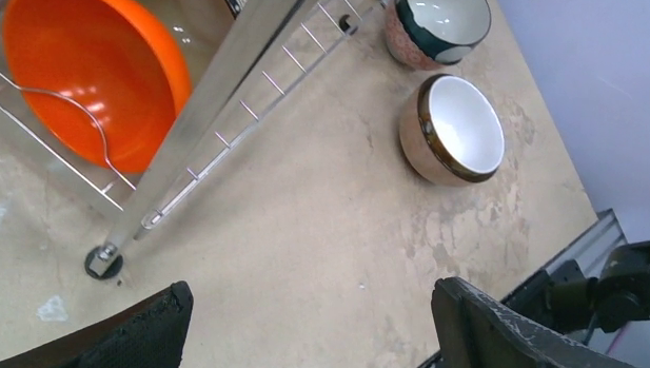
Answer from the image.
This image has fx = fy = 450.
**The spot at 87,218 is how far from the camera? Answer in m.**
About 0.323 m.

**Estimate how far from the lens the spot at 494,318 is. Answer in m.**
It's 0.104 m away.

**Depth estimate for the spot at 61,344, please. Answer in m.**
It's about 0.094 m away.

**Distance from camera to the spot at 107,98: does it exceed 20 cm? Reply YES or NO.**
YES

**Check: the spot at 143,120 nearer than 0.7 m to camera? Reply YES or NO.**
YES

